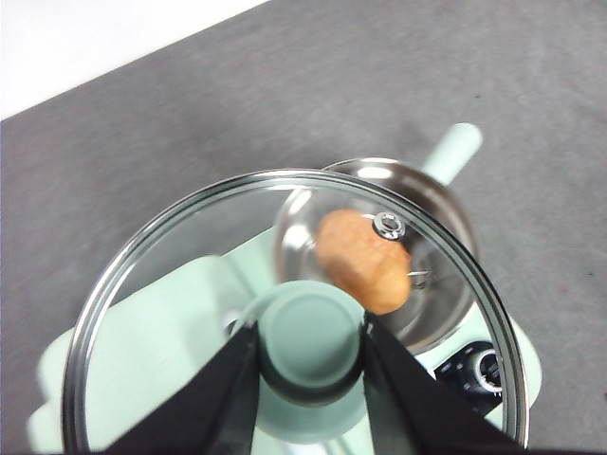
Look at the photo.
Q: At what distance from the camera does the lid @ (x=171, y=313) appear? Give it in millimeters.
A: The z-distance from the camera to the lid @ (x=171, y=313) is 346mm.
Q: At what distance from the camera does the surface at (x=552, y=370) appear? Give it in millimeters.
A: The z-distance from the camera to the surface at (x=552, y=370) is 425mm.
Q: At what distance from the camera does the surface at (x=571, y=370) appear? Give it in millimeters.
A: The z-distance from the camera to the surface at (x=571, y=370) is 426mm.
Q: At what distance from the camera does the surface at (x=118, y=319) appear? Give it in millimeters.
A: The z-distance from the camera to the surface at (x=118, y=319) is 343mm.
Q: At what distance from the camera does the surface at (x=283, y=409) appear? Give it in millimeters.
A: The z-distance from the camera to the surface at (x=283, y=409) is 118mm.
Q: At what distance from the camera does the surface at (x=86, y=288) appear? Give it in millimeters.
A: The z-distance from the camera to the surface at (x=86, y=288) is 441mm.
